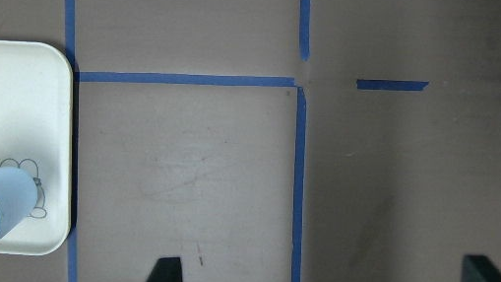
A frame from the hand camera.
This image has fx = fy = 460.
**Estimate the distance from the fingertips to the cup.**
37.7 cm

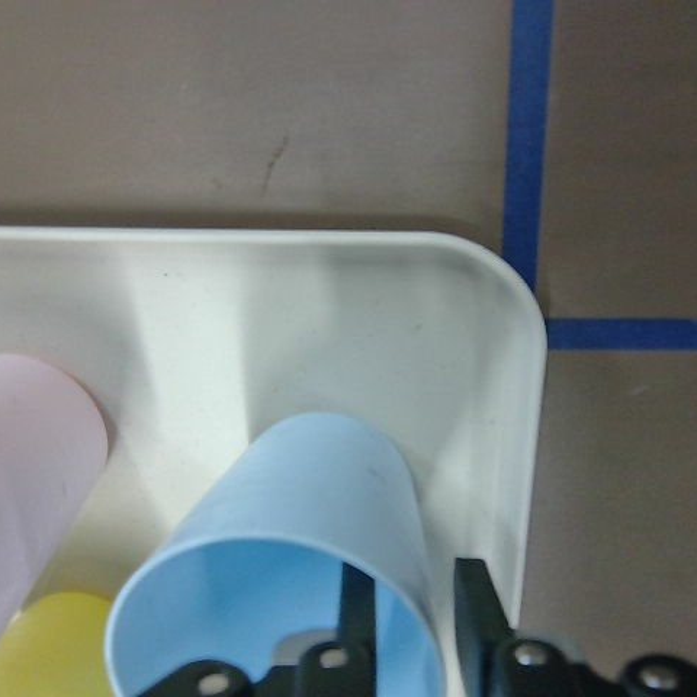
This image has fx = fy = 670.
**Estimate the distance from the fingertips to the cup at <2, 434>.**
11.8 cm

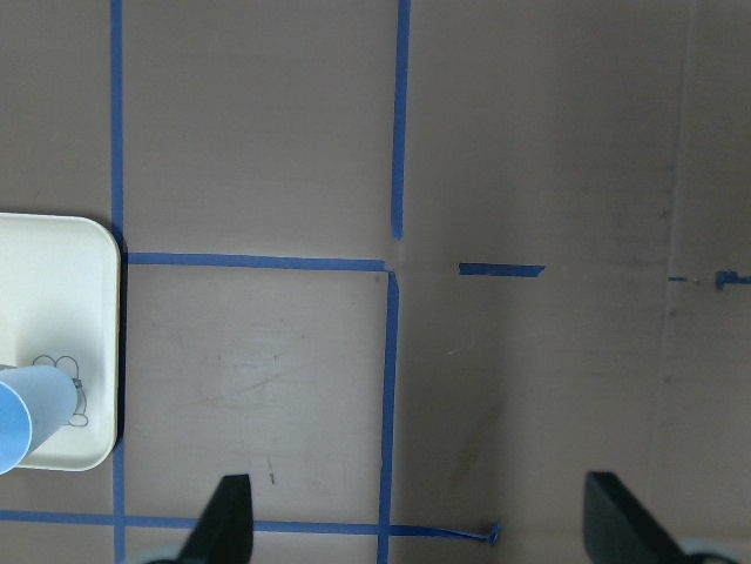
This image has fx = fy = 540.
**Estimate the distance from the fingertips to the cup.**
38.0 cm

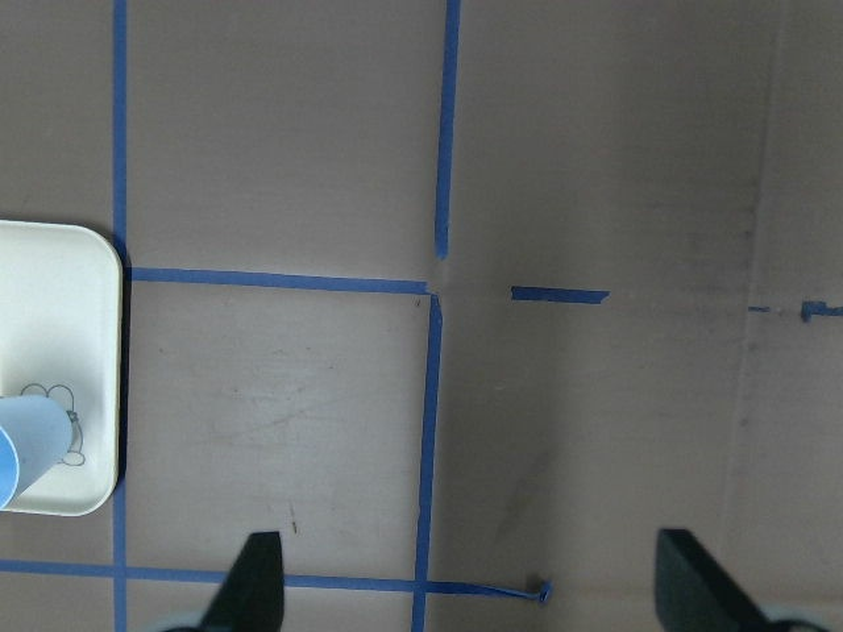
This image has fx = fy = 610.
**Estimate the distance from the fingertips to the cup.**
38.2 cm

